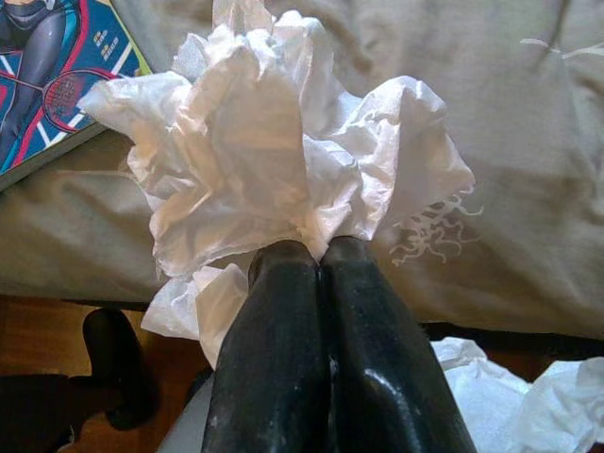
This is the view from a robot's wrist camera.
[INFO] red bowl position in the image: not in this picture
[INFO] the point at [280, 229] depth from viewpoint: 0.098 m
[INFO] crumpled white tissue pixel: [274, 159]
